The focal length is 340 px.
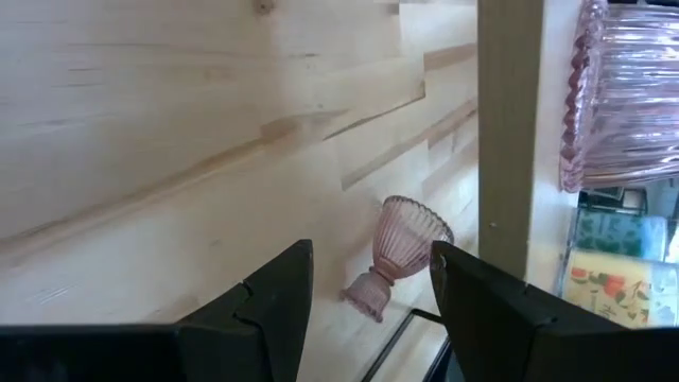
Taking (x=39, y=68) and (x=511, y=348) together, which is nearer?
(x=511, y=348)

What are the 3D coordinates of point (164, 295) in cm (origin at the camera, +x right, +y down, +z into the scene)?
(-10.3, 5.9, 19.8)

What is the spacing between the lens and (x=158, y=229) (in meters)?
0.191

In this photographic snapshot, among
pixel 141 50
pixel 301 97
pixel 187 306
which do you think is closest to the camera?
pixel 141 50

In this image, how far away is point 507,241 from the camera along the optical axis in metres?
0.081

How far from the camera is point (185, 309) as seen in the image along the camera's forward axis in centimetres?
20.9

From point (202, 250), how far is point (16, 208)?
0.095m

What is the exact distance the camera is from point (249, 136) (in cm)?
23.9

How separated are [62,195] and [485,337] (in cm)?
17.6

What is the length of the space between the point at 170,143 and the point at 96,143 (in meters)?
0.038

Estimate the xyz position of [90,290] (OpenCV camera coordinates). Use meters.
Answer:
(-0.122, 0.046, 0.164)

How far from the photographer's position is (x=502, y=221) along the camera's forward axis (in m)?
0.081

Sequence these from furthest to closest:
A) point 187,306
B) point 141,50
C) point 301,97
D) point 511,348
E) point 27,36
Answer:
point 301,97 → point 187,306 → point 141,50 → point 27,36 → point 511,348

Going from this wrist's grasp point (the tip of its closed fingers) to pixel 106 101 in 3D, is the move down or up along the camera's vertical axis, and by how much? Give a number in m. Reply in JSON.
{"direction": "up", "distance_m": 0.064}

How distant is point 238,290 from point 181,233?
0.152 metres

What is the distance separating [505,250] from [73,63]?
18.7cm

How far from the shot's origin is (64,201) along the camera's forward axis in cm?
15.2

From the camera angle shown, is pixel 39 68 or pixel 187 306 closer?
pixel 39 68

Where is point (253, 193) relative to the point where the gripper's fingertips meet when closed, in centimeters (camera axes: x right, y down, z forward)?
(-7.4, -2.0, 13.6)

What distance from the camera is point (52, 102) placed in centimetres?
14.6

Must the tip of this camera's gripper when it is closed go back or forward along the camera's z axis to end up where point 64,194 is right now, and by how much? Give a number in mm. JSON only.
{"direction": "forward", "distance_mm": 42}

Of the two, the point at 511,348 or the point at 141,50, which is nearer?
the point at 511,348

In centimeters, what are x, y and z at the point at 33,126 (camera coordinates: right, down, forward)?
(-12.8, -2.8, 14.1)

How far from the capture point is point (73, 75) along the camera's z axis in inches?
5.95

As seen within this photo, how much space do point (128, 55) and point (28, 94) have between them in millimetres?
48

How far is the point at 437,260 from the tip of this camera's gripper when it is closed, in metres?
0.020

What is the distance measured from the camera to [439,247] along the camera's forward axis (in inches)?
3.95
